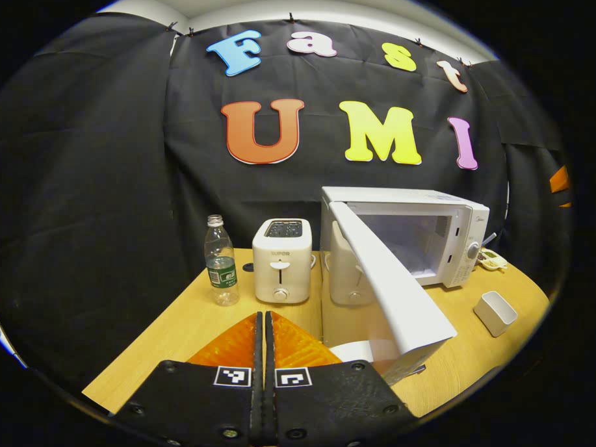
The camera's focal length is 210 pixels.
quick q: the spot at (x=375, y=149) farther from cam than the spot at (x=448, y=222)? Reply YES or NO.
YES.

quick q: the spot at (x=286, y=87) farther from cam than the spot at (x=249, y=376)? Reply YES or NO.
YES.

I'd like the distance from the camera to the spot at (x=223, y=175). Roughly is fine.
684 millimetres.

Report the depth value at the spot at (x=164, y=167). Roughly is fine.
595 millimetres.

